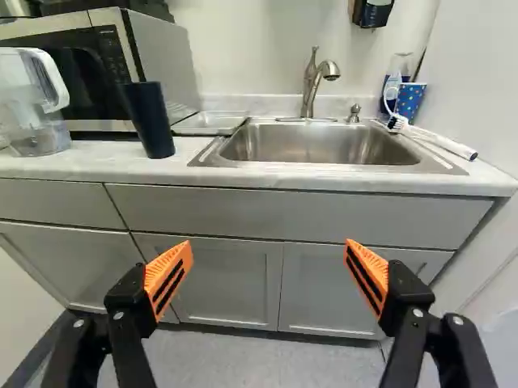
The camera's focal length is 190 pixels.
Suppose we store range-from-camera for the dark navy cup at (150, 120) and the blue dotted cup at (410, 100). Which gets the minimum of the two ranges, the blue dotted cup at (410, 100) or the dark navy cup at (150, 120)?
Answer: the dark navy cup
If the camera were centred on the faucet and should pan to centre the blue dotted cup at (410, 100), which pan direction would be an error, left or right?
Answer: left
Which direction, right or left as seen in the image, should the blue dotted cup at (410, 100) be nudged to get it closer to the faucet?
Answer: left
